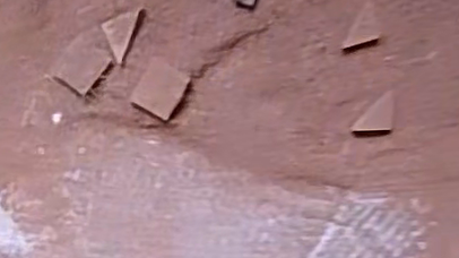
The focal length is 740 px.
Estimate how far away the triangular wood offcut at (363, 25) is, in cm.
55.8
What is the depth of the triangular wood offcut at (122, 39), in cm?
52.8
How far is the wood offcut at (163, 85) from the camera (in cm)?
53.6
